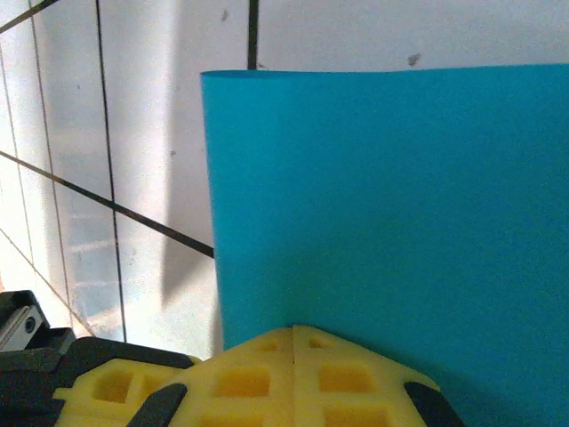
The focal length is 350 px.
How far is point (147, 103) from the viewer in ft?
0.439

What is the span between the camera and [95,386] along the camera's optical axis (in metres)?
0.103

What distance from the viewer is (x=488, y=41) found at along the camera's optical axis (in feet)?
0.184

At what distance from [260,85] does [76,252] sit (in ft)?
0.690

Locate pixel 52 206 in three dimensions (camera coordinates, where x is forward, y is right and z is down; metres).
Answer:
(0.250, -0.166, -0.007)

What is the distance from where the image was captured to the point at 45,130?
231 millimetres

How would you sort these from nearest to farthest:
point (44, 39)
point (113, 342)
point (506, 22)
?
point (506, 22), point (113, 342), point (44, 39)

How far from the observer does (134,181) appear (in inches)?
6.00

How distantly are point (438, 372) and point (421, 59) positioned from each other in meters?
0.059

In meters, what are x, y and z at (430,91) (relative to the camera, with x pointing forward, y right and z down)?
(0.054, 0.023, -0.019)

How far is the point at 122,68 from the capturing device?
0.470 feet

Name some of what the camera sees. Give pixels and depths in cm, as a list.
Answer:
- paper (391,205): 6.3 cm

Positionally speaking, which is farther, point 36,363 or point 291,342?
point 36,363

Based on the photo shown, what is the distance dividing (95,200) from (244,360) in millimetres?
154

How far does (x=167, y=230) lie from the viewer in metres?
0.139

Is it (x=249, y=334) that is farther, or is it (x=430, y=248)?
(x=249, y=334)

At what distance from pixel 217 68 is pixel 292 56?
29mm

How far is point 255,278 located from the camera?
8.8 centimetres
